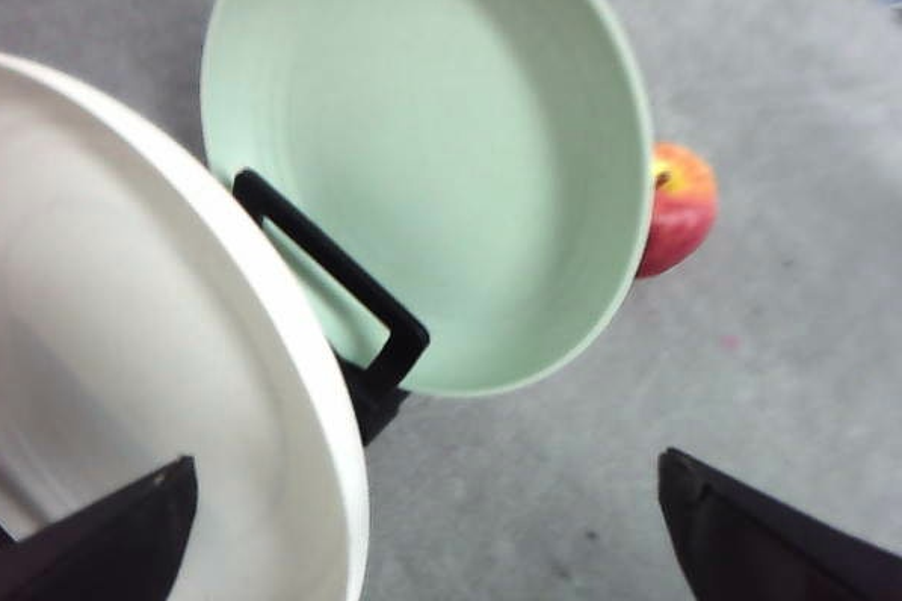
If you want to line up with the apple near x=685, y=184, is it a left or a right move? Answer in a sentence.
In the photo, the apple near x=685, y=184 is found to the right of the gripper.

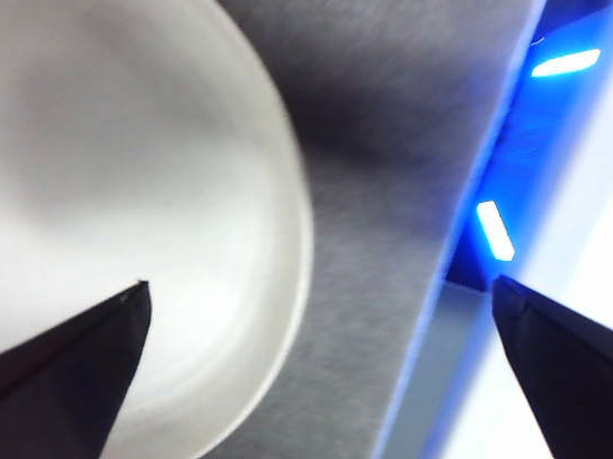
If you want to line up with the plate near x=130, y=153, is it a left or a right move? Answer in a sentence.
In the photo, the plate near x=130, y=153 is found to the left of the gripper.

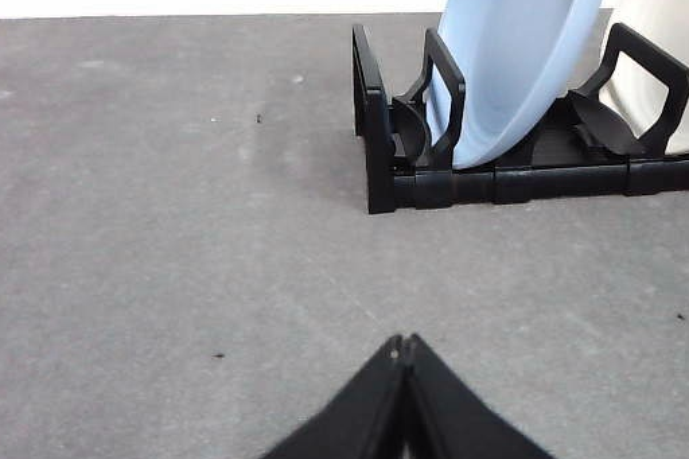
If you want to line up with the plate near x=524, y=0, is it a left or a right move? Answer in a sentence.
In the photo, the plate near x=524, y=0 is found to the right of the gripper.

